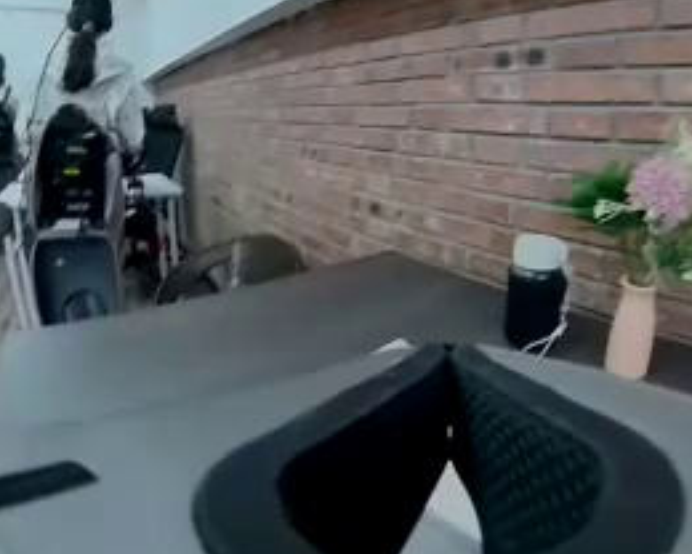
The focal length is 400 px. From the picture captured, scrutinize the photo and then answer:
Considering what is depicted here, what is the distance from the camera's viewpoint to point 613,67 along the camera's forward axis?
1.494 ft

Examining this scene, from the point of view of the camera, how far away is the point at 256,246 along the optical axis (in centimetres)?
134.0

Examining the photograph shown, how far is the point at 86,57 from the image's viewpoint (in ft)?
3.790

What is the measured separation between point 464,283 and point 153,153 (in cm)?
253.5

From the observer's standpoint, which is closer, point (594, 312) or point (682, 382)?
point (682, 382)

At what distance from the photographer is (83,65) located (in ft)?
3.776

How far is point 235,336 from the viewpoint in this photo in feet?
2.118

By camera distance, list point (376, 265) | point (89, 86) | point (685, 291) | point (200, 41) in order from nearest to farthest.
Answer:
1. point (685, 291)
2. point (376, 265)
3. point (89, 86)
4. point (200, 41)

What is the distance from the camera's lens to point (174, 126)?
2.560 m

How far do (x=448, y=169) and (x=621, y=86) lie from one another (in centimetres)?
39.6

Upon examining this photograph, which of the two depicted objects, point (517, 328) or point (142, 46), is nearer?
point (517, 328)

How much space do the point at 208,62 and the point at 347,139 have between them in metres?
1.501

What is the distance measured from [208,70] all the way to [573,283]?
86.30 inches

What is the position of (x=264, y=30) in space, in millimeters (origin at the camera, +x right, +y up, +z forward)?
(-365, 936, 1407)

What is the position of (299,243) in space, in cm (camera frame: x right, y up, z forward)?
(-16.5, 11.3, 145.2)

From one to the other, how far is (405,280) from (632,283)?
0.457 metres

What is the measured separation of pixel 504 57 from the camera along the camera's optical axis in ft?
1.996

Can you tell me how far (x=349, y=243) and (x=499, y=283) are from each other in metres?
0.516

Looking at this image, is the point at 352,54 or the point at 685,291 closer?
the point at 685,291

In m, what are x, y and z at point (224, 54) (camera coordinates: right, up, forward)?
(-0.659, 1.062, 1.828)

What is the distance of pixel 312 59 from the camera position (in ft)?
3.776

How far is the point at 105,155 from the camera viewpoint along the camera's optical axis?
4.181 ft

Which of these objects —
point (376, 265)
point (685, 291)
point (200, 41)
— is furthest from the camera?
point (200, 41)
